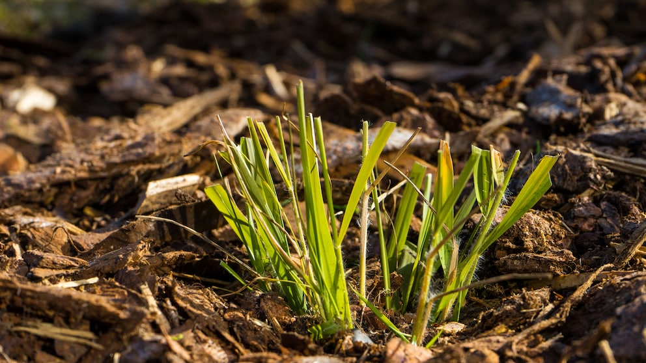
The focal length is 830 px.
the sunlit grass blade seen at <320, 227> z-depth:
32.5 cm
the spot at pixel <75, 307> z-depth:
31.9 cm
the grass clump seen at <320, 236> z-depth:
32.7 cm
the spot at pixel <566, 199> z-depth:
42.2 cm
